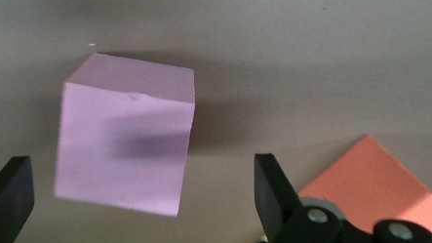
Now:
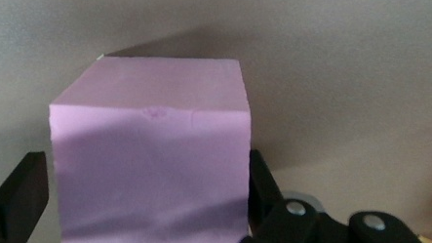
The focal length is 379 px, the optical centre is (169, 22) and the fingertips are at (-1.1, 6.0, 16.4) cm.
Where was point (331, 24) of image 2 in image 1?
[258, 61]
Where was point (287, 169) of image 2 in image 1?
[203, 156]
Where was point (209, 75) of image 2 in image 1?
[171, 77]
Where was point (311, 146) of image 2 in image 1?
[224, 143]
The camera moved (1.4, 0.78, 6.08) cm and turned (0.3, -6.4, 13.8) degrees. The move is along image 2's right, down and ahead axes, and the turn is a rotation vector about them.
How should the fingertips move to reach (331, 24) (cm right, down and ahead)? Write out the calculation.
Match in image 1: (258, 61)
Lens distortion: small
Corrected for the turn = (258, 61) rotated by (-0.3, 6.4, -13.8) degrees = (311, 36)
Shift in x = 311 - 331 = -20 px
Pixels from centre = 311 - 169 = 142 px
Depth = (focal length * move right - pixels from centre * move ahead) / shift = (379 * 1.4 - 142 * 6.08) / (-20) = (530.6 - 863.36) / (-20) = -332.76 / (-20) = 16.6 cm
Right of the camera = (x - centre x) * depth / focal length = (331 - 169) * 16.6 / 379 = 7.1 cm
Down from the camera = (y - centre y) * depth / focal length = (24 - 22) * 16.6 / 379 = 0.1 cm
Offset = (right, down, depth) - fingertips = (7.1, 0.1, 16.6) - (-1.1, 6.0, 16.4) = (8.2, -5.9, 0.2) cm
Between the fingers? no
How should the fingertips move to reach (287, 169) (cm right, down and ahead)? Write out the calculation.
Match in image 1: (203, 156)
Lens distortion: small
Corrected for the turn = (203, 156) rotated by (-0.3, 6.4, -13.8) degrees = (278, 144)
Shift in y = 144 - 169 = -25 px
Pixels from centre = 144 - 22 = 122 px
Depth = (focal length * move down - pixels from centre * move ahead) / shift = (379 * 0.78 - 122 * 6.08) / (-25) = (295.62 - 741.76) / (-25) = -446.14 / (-25) = 17.8 cm
Right of the camera = (x - centre x) * depth / focal length = (287 - 169) * 17.8 / 379 = 5.5 cm
Down from the camera = (y - centre y) * depth / focal length = (169 - 22) * 17.8 / 379 = 6.9 cm
Offset = (right, down, depth) - fingertips = (5.5, 6.9, 17.8) - (-1.1, 6.0, 16.4) = (6.6, 0.9, 1.4) cm
Between the fingers? no
